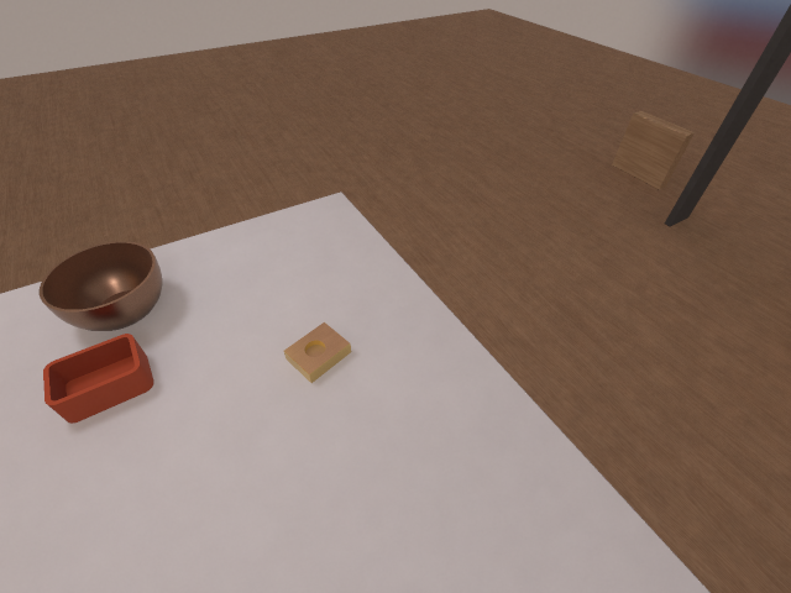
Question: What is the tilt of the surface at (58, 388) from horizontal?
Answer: 90°

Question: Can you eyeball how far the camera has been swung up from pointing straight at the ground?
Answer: 44°

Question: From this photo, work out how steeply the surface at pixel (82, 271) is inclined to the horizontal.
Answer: 79°

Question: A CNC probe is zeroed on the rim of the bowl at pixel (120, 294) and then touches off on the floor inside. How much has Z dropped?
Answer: 0.066 m

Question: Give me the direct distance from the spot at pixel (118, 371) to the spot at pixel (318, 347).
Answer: 0.242 m

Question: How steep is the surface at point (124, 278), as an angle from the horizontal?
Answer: 52°

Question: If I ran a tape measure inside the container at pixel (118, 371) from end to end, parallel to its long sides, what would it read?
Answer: 0.083 m

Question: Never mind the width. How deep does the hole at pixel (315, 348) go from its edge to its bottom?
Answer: 0.009 m

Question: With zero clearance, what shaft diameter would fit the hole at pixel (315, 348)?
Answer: 0.026 m

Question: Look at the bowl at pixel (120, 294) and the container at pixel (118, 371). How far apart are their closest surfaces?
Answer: 0.025 m

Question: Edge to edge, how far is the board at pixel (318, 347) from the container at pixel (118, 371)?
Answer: 0.157 m

